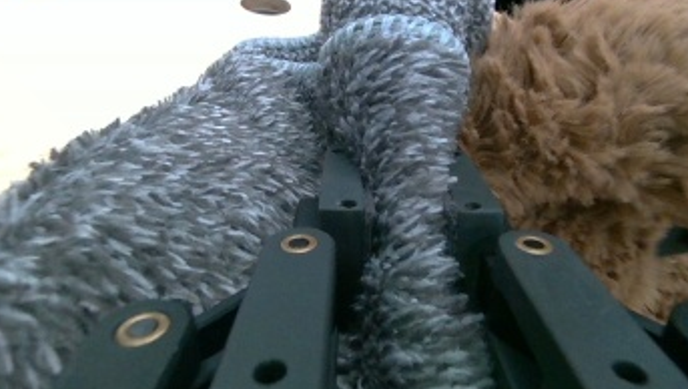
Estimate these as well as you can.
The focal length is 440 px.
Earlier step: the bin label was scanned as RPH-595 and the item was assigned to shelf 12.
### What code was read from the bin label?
RPH-595

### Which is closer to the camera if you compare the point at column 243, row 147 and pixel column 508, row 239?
pixel column 508, row 239

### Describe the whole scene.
Dark gripper fingers with brass-coloured rings at their joints reach in from the bottom, with part of a fuzzy grey item between them. More of the grey material fills the left side, and a fluffy brown furry item is on the right. The background at the upper left is bright and almost white.

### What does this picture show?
A close-up from a gripper camera shows dark gripper fingers around part of a fuzzy grey item, with something furry and brown beside it.

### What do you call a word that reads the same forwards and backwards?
A palindrome

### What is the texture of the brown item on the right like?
It is fluffy, with tufts of longish fur.

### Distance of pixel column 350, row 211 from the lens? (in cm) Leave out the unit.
8.3

